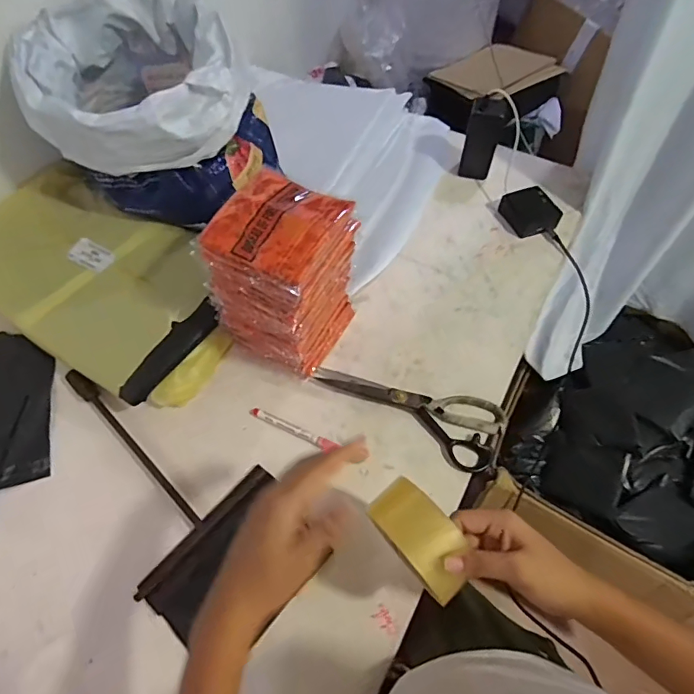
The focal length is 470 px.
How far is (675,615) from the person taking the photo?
0.89m

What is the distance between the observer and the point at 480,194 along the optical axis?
2.717ft

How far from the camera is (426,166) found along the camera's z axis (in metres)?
0.86

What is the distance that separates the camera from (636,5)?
66.0 centimetres

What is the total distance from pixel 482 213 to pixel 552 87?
891 millimetres

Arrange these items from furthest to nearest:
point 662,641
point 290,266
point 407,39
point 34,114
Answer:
point 407,39 > point 34,114 > point 290,266 > point 662,641

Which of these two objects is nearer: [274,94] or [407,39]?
[274,94]

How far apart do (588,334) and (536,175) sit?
1.494 feet

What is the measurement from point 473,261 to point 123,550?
0.62 meters

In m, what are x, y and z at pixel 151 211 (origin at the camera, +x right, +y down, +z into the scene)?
(-0.289, -0.201, 0.667)

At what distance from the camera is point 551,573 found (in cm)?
38.1

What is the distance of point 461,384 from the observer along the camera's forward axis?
2.102ft

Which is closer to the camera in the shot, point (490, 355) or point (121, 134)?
point (121, 134)

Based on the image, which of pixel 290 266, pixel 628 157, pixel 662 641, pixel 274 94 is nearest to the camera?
pixel 662 641

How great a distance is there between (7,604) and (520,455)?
903 mm

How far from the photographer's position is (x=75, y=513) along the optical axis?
559 millimetres

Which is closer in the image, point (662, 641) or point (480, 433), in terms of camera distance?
point (662, 641)

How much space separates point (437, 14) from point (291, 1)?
1.348 ft

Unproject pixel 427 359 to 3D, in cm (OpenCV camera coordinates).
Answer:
(11.3, 1.6, 66.4)

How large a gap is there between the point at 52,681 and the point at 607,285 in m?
1.16

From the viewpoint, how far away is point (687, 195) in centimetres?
87.6

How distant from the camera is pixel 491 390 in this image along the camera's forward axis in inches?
25.01

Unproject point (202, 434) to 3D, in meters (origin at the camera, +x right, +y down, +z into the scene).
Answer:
(-0.187, 0.111, 0.604)
